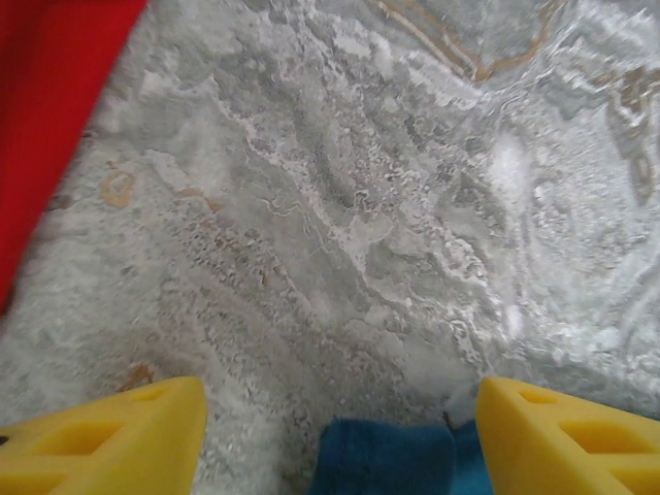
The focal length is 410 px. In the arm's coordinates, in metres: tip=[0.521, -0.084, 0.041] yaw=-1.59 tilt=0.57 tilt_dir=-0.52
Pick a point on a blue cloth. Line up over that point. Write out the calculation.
Blue cloth: at (387, 459)
Where the gripper would land: (321, 380)
Offset right in the picture ≈ 0.009 m
Offset up in the picture ≈ -0.013 m
Picture right, in the arm's axes = (cos(yaw), sin(yaw)) = (cos(-1.59), sin(-1.59)) = (-0.019, -1.000)
Picture up, in the arm's axes = (-sin(yaw), cos(yaw)) = (1.000, -0.019)
Move = offset right * picture right + offset up * picture up = 0.009 * (-0.019, -1.000) + (-0.013) * (1.000, -0.019) = (-0.013, -0.009) m
New position = tip + move = (0.521, -0.084) + (-0.013, -0.009) = (0.508, -0.093) m
Distance to move = sqrt((-0.013)^2 + (-0.009)^2) = 0.016 m
Lined up already (within 0.02 m)? 0.016 < 0.02, so yes
